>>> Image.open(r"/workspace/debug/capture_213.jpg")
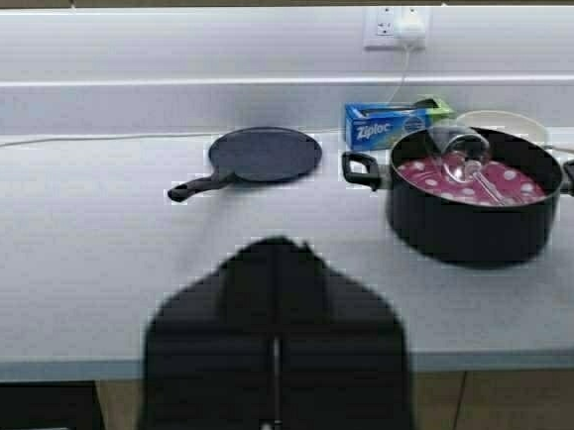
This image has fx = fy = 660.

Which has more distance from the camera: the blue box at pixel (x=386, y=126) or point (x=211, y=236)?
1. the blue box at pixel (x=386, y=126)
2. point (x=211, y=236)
1
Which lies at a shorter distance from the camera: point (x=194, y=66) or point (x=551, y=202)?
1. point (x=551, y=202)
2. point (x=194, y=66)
1
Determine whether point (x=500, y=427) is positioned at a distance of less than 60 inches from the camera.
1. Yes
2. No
1
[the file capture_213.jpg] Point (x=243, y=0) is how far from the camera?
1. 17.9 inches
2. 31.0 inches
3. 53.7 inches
2
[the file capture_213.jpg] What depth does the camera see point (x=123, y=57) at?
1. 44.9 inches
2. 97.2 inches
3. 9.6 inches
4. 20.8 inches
1
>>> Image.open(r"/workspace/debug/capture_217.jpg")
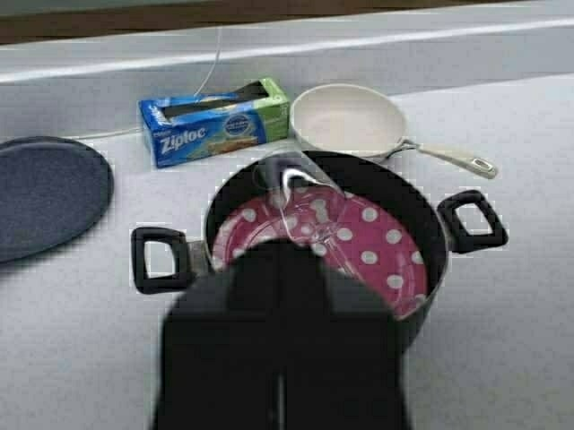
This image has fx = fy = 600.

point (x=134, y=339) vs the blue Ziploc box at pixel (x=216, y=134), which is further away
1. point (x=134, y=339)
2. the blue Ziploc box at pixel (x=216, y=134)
2
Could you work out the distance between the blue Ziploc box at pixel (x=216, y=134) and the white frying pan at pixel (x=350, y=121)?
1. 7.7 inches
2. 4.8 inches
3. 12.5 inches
1
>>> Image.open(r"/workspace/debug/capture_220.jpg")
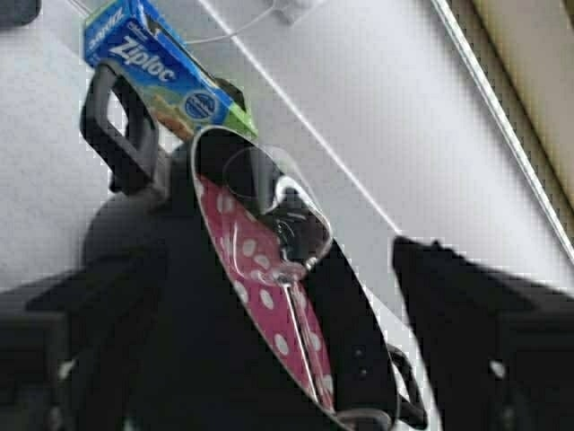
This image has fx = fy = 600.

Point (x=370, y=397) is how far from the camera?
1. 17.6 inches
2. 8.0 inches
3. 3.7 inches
1
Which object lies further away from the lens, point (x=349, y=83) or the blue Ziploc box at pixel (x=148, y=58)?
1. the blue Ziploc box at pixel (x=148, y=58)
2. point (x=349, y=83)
2
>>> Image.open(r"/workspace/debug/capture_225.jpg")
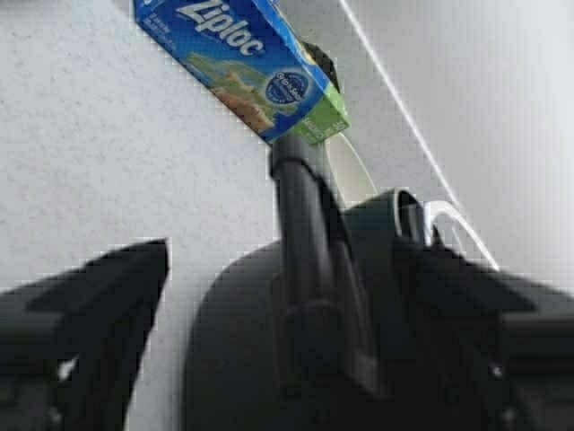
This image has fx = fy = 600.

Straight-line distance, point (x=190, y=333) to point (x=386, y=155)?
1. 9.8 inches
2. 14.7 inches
2
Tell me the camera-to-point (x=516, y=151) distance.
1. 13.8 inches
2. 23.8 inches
2
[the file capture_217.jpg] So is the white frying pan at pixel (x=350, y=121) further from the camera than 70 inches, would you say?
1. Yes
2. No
2
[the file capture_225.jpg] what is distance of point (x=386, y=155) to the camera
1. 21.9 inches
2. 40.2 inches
1
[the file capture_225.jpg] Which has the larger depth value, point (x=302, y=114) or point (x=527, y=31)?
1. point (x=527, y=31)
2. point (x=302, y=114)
1
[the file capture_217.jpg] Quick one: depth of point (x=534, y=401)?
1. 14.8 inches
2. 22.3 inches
2
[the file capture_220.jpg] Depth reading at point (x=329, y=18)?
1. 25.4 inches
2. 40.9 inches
1
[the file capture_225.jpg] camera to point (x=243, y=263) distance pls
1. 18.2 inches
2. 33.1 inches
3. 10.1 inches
3
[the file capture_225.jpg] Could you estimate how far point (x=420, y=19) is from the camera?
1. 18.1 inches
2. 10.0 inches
1
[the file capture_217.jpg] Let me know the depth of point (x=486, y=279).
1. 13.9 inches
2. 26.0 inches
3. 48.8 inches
2
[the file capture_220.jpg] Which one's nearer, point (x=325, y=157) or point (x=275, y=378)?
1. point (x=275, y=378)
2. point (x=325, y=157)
1
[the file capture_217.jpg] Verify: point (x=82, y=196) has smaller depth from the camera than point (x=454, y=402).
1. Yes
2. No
2
